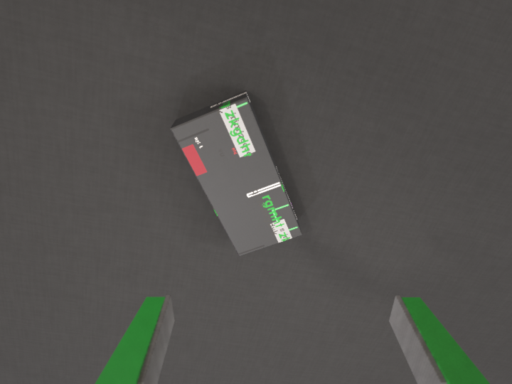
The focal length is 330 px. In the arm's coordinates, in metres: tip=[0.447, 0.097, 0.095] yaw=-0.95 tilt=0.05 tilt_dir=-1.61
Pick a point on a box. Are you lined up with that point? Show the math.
Box: at (237, 173)
Where the gripper would land: (264, 180)
Gap right in the picture ~ -0.018 m
Gap up in the picture ~ 0.006 m
Picture right, in the arm's axes = (cos(yaw), sin(yaw)) = (cos(-0.95), sin(-0.95)) = (0.582, -0.813)
Picture up, in the arm's axes = (-sin(yaw), cos(yaw)) = (0.813, 0.582)
Move = gap right * picture right + gap up * picture up = -0.018 * (0.582, -0.813) + 0.006 * (0.813, 0.582) = (-0.006, 0.018) m
Goal = tip + move = (0.447, 0.097) + (-0.006, 0.018) = (0.441, 0.115) m
Length of the move = sqrt((-0.006)**2 + 0.018**2) = 0.019 m
Lined up (within 0.02 m)? 0.019 < 0.02, so yes
